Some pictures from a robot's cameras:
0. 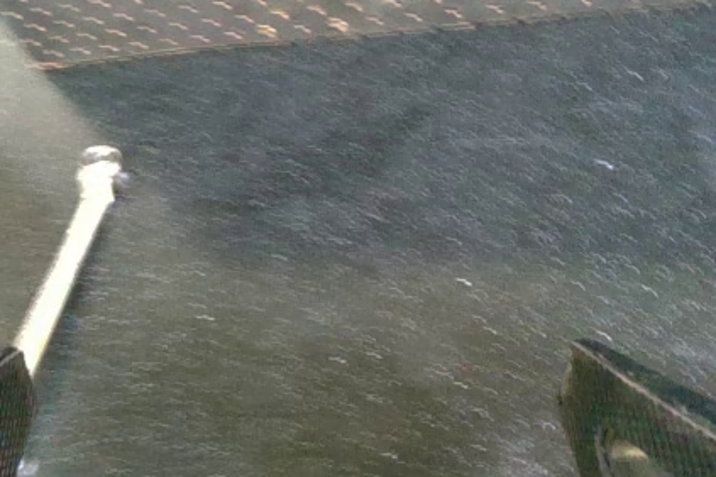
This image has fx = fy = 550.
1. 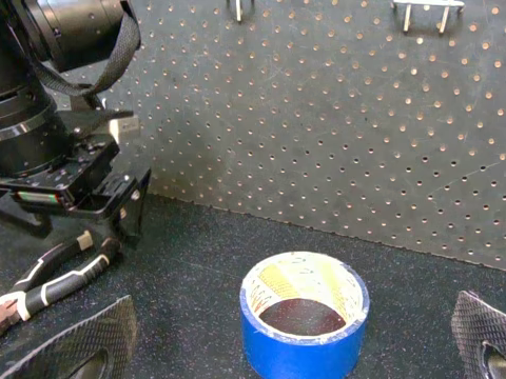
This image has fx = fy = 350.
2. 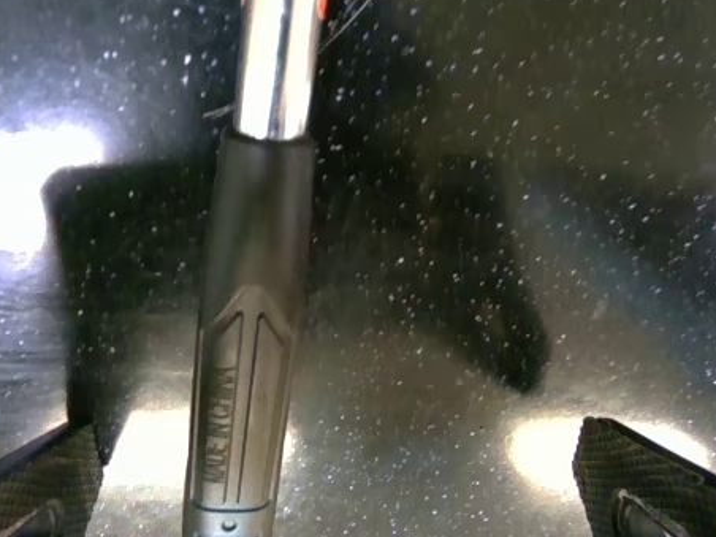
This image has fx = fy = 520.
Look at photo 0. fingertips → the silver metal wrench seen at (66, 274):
269 millimeters
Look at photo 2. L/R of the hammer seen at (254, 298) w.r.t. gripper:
left
